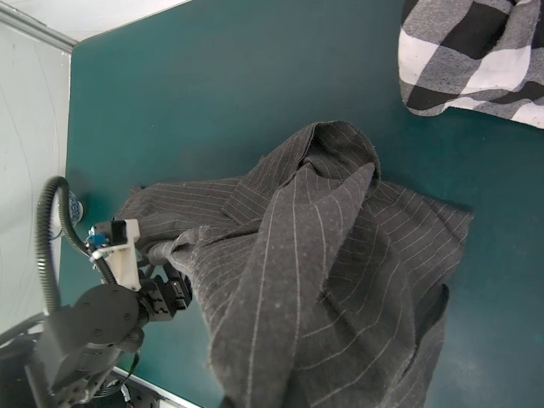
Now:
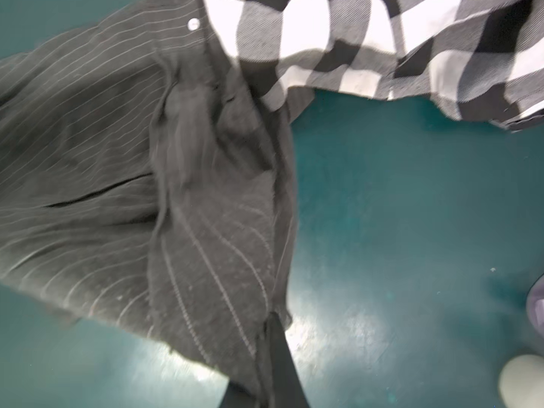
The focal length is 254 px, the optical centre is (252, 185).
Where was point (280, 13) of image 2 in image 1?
[475, 62]
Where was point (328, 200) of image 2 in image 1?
[483, 232]
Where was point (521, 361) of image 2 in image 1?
out of view
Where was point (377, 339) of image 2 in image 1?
[521, 386]
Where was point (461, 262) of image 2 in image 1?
out of view
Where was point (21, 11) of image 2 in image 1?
[224, 41]
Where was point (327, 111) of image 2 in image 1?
[498, 145]
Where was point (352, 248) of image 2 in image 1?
[506, 286]
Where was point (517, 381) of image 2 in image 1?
out of view
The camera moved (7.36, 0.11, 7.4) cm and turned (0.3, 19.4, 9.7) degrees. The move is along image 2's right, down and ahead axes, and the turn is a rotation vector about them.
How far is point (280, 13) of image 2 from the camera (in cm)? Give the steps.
In image 1: (475, 62)
Lens distortion: small, but non-square pixels can throw off triangulation
Depth by eye ≈ 20.3 cm
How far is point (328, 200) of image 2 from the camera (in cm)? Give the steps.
In image 1: (483, 232)
Lens distortion: small
With the camera's turn undone = (483, 232) rotated by (-0.3, -19.4, -9.7) degrees = (363, 198)
Parallax in x = 363 - 328 = 35 px
Pixels from centre = 363 - 252 = 111 px
Depth = (focal length × move right - pixels from centre × move ahead) / parallax = (254 × 7.36 - 111 × 7.4) / 35 = (1869.44 - 821.4) / 35 = 1048.04 / 35 = 29.9 cm
